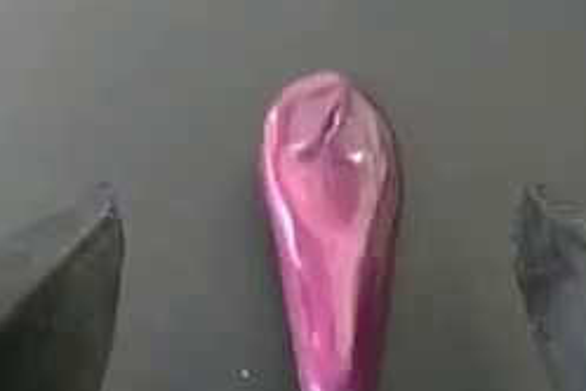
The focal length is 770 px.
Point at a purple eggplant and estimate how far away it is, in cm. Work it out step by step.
Position in the image: (330, 241)
Endpoints: (278, 265), (396, 248)
Size in pixels = sqrt((396 - 278)^2 + (265 - 248)^2) = 119 px
Physical size ≈ 1.9 cm
Distance = focal length * physical size / size in pixels = 770 * 1.9 / 119 = 12.3 cm
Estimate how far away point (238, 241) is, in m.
0.138
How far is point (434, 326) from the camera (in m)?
0.127
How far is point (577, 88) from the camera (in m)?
0.151
